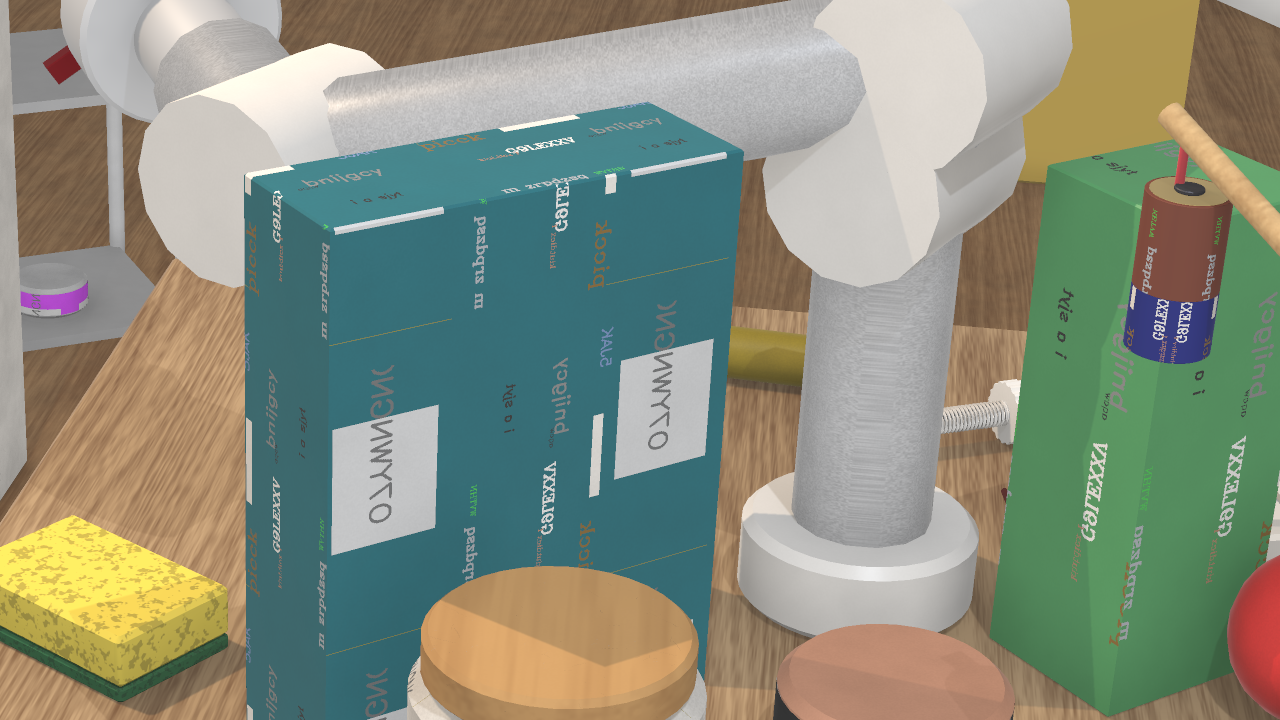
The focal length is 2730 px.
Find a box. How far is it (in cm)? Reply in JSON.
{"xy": [1136, 450], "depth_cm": 98.3}
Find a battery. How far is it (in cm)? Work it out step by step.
Position in the image: (1177, 270)
Endpoints: (1165, 362), (1191, 177)
Size in pixels = √((1191 − 1165)² + (362 − 177)²) = 187 px
Actual size ≈ 5.5 cm
Distance = focal length × actual size ÷ size in pixels = 2730 × 5.5 ÷ 187 = 80.3 cm
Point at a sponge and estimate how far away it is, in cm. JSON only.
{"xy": [107, 608], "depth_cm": 100.4}
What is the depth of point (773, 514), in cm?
108.5
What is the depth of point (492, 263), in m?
0.839
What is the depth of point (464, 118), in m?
0.985
